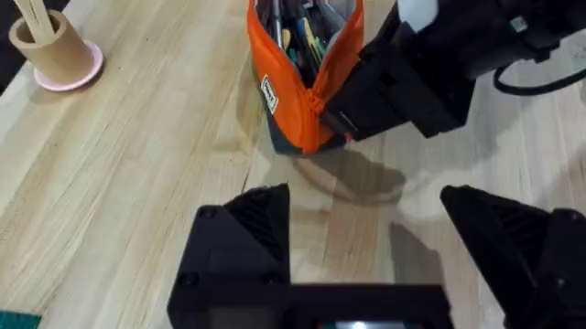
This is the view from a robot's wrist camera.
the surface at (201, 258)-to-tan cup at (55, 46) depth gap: 21.6 cm
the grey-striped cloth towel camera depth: not in the image
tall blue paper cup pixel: no tall blue paper cup in view
